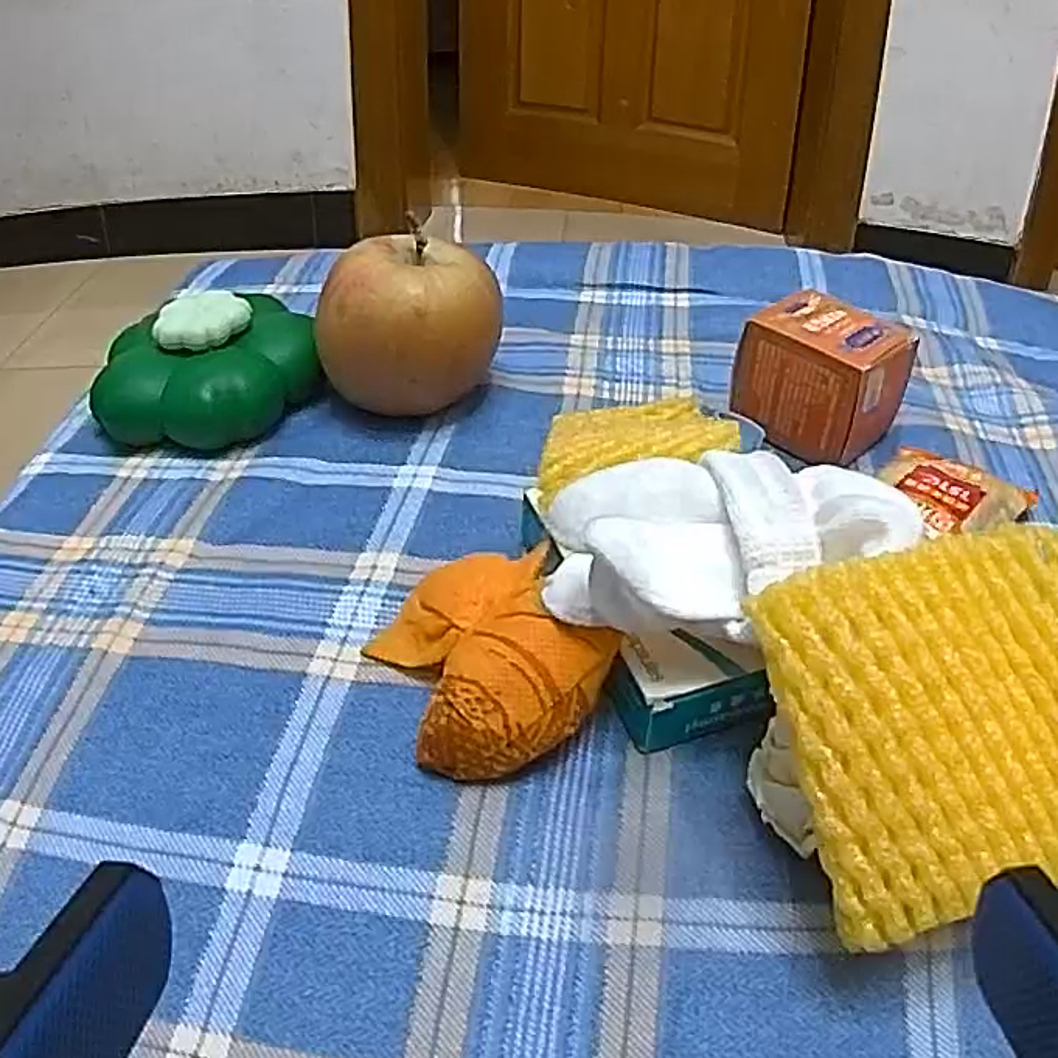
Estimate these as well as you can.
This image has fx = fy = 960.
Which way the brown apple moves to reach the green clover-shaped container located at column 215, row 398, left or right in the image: left.
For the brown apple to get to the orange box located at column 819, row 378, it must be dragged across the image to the right.
